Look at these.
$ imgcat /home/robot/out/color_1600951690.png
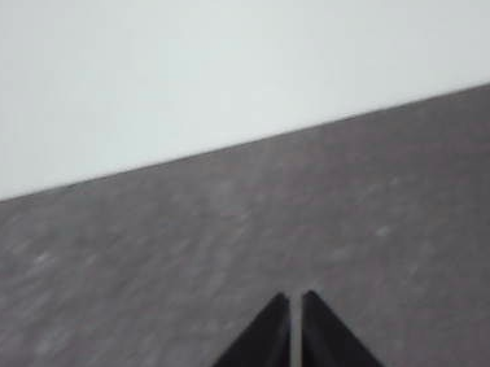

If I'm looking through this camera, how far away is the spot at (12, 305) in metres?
0.65 m
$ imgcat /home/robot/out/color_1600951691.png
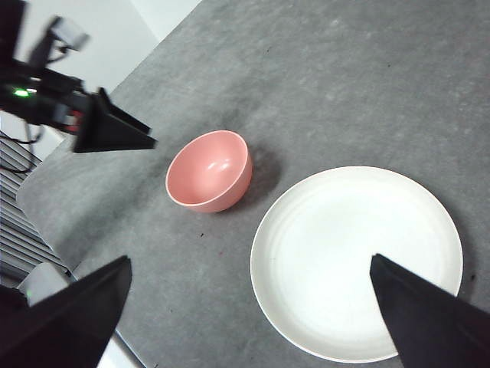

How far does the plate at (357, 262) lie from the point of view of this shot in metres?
0.35 m
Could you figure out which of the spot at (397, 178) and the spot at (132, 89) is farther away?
the spot at (132, 89)
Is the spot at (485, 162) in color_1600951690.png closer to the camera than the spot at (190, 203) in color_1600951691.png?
no
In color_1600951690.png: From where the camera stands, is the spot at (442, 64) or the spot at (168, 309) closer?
the spot at (168, 309)
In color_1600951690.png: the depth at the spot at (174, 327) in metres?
0.52 m
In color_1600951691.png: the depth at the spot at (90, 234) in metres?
0.55 m
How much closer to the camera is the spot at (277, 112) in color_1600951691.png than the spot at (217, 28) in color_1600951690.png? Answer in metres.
0.19 m
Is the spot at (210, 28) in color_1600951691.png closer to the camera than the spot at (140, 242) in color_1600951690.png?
no
